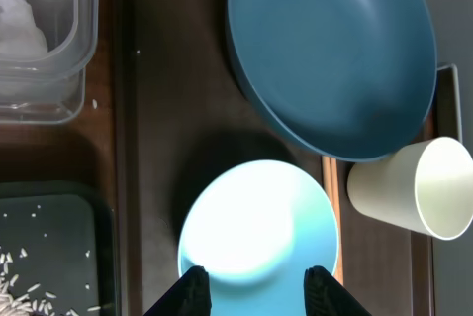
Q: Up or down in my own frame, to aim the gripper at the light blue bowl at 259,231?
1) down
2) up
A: 1)
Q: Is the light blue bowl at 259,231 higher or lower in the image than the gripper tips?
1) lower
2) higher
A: 2)
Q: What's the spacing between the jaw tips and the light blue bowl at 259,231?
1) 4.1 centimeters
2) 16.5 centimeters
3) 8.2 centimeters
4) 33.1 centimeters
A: 2)
